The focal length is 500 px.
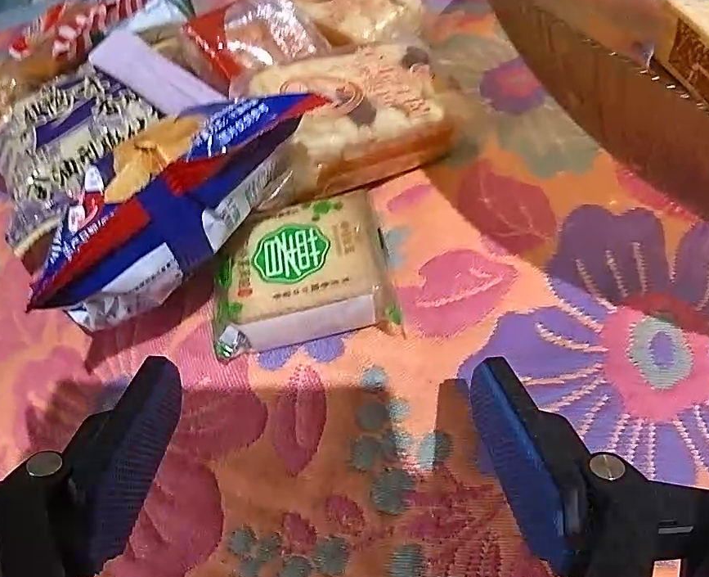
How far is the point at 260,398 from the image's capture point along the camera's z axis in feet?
0.474

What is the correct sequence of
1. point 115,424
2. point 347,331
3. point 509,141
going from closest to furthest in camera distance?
1. point 115,424
2. point 347,331
3. point 509,141

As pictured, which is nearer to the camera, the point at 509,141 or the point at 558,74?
the point at 558,74

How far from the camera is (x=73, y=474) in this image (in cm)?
7.0

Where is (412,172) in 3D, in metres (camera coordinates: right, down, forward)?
(0.023, -0.044, 0.189)

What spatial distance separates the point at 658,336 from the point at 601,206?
5.3 cm

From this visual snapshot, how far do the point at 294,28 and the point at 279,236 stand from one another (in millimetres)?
102

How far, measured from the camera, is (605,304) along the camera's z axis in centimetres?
14.0

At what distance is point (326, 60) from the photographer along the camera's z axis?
0.172 m

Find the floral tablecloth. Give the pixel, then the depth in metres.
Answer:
(693,382), 0.120 metres

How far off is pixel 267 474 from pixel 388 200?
0.105m

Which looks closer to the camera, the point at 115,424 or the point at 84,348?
the point at 115,424

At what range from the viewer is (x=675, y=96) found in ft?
0.281

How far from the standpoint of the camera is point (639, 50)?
0.213m

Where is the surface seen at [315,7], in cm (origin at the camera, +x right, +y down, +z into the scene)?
(-1.8, -13.8, 22.0)

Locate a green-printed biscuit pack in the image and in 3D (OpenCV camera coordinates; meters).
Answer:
[304, 272], at (-0.015, -0.005, 0.146)

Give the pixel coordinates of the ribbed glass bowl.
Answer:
(594, 71)

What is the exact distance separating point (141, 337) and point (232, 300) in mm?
43

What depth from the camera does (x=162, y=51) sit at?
0.200 meters

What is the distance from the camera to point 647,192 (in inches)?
6.27
